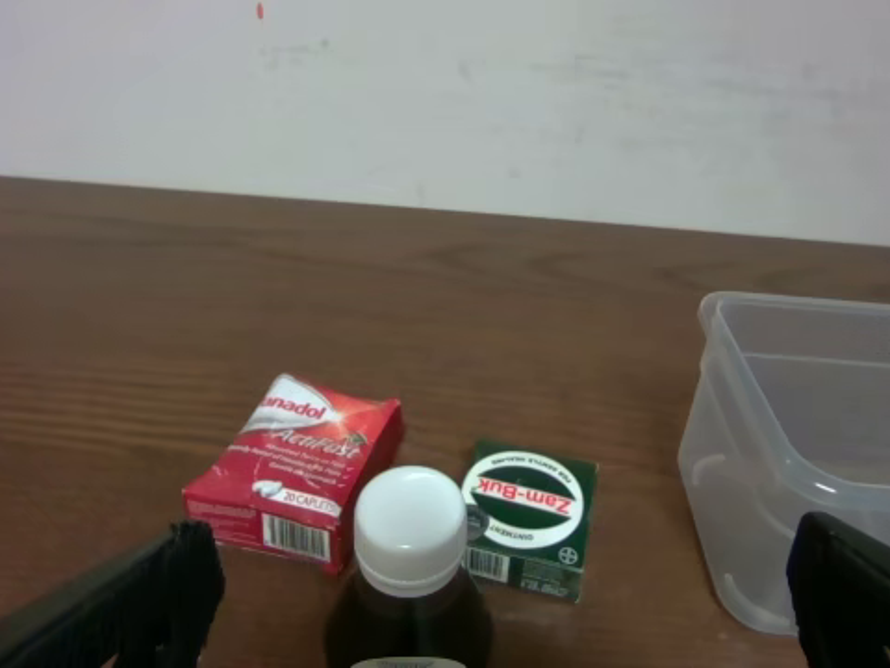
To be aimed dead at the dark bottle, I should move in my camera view down.
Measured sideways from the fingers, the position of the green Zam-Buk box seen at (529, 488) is 19 mm right.
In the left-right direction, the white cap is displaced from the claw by 21 mm left.
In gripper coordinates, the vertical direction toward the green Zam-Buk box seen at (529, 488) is down.
